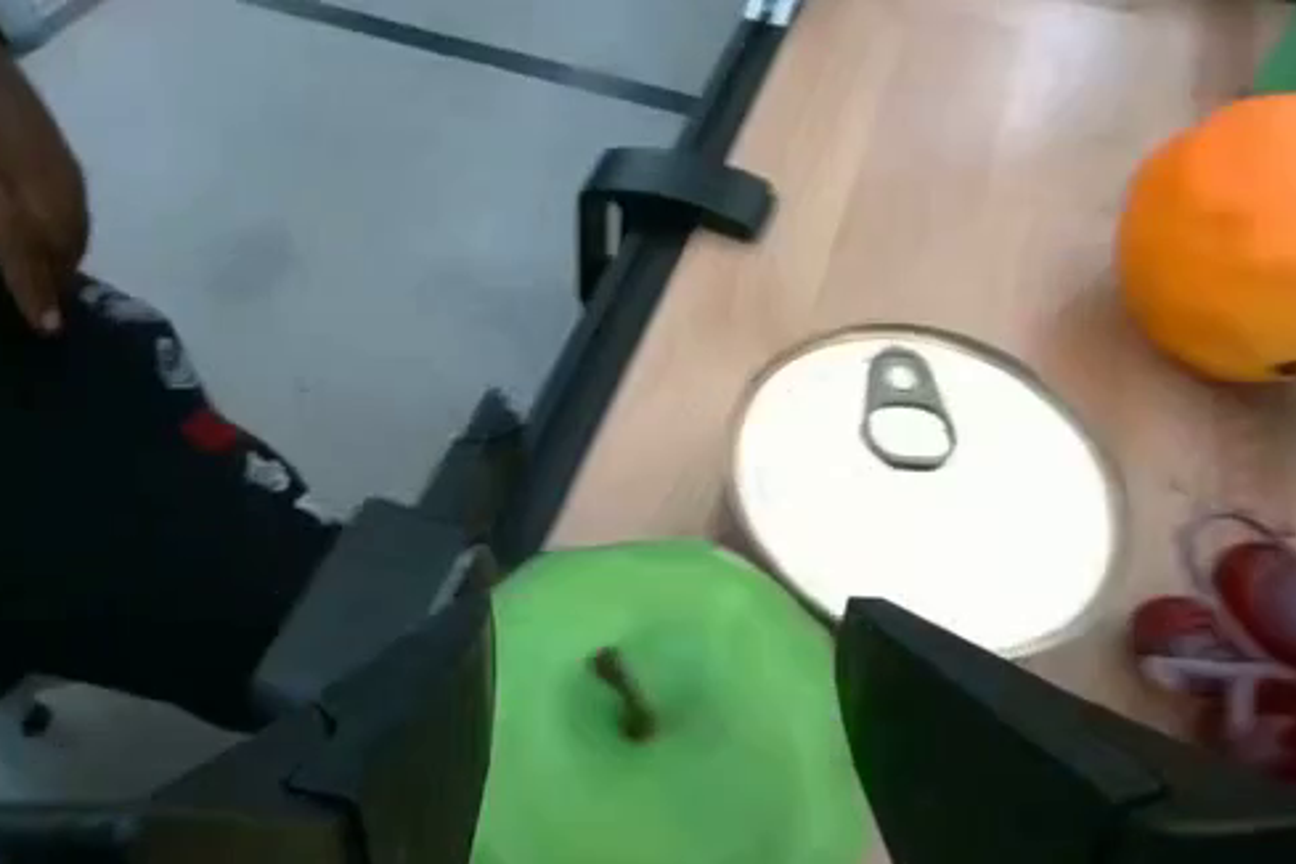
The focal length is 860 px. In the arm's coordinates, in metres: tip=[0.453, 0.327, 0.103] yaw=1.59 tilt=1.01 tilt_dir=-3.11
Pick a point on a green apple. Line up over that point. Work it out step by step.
Green apple: at (653, 743)
Going straight down, the gripper lands at: (652, 694)
Gap right in the image ≈ 0.000 m
Gap up in the image ≈ -0.007 m
Image right, in the arm's axes = (cos(yaw), sin(yaw)) = (cos(1.59), sin(1.59)) = (-0.019, 1.000)
Image up, in the arm's axes = (-sin(yaw), cos(yaw)) = (-1.000, -0.019)
Move = gap right × image right + gap up × image up = 0.000 × (-0.019, 1.000) + (-0.007) × (-1.000, -0.019) = (0.007, 0.000) m
Goal = tip + move = (0.453, 0.327) + (0.007, 0.000) = (0.460, 0.327) m
Distance to move = √(0.007² + 0.000²) = 0.007 m
Lined up before moving (within 0.02 m)? 0.007 < 0.02, so yes
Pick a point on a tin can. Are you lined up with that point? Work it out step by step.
Tin can: at (926, 491)
Going straight down, the gripper lands at: (652, 694)
Gap right in the image ≈ 0.061 m
Gap up in the image ≈ 0.055 m
Image right, in the arm's axes = (cos(yaw), sin(yaw)) = (cos(1.59), sin(1.59)) = (-0.019, 1.000)
Image up, in the arm's axes = (-sin(yaw), cos(yaw)) = (-1.000, -0.019)
Move = gap right × image right + gap up × image up = 0.061 × (-0.019, 1.000) + 0.055 × (-1.000, -0.019) = (-0.056, 0.060) m
Goal = tip + move = (0.453, 0.327) + (-0.056, 0.060) = (0.397, 0.387) m
Distance to move = √((-0.056)² + 0.060²) = 0.082 m
Lined up (within 0.02 m)? 0.082 ≥ 0.02, so no
